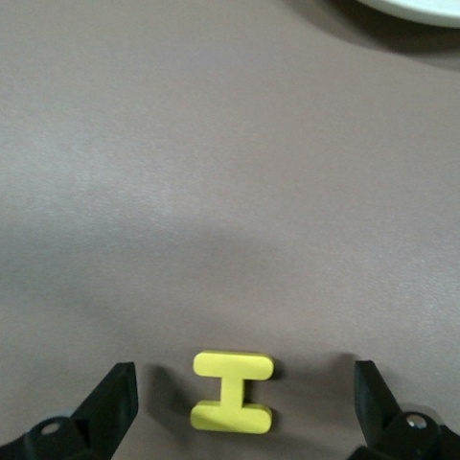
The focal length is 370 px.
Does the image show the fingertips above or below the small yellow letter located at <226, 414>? above
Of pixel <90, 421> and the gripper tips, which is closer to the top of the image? the gripper tips
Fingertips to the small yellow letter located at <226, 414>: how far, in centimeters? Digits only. 2.3
